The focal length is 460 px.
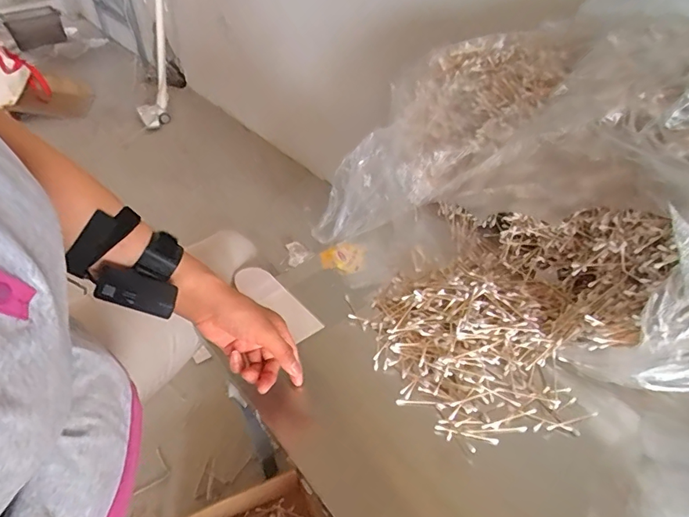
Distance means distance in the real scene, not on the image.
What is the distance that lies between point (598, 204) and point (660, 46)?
0.616 feet

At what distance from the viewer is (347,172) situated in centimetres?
81.3

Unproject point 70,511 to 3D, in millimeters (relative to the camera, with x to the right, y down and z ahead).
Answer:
(-198, 183, 333)

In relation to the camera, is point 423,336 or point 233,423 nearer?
point 423,336

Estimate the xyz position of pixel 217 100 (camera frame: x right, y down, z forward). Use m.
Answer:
(-0.613, -0.764, 2.224)

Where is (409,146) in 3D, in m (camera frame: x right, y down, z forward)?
(0.116, -0.199, 0.822)

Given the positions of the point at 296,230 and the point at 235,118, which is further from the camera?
the point at 235,118

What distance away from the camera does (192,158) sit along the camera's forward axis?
2.095 metres

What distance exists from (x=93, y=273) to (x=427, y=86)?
0.619m

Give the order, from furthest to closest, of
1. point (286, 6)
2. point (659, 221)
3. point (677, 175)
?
point (286, 6), point (659, 221), point (677, 175)

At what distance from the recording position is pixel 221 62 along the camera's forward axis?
2.072 m

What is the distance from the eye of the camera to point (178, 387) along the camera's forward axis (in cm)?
114.9

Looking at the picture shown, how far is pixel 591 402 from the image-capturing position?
23.35 inches

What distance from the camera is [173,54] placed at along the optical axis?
242.2 centimetres

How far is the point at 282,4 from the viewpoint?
158.3 cm

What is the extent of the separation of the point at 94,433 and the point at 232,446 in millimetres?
727

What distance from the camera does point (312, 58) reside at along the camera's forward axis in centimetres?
155.3

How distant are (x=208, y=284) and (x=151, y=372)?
0.719 feet

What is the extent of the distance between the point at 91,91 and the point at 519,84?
7.707ft

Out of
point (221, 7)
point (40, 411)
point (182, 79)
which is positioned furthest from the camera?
point (182, 79)

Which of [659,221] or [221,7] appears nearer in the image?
[659,221]

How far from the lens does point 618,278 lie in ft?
1.938

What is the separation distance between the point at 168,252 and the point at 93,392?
156mm
